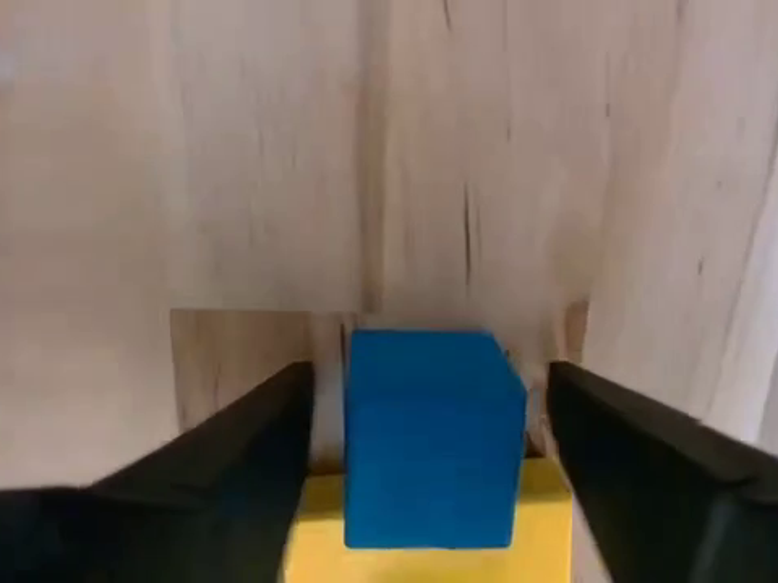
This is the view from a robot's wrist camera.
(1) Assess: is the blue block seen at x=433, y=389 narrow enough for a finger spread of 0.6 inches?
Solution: No
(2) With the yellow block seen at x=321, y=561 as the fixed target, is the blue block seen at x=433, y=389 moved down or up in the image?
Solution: Down
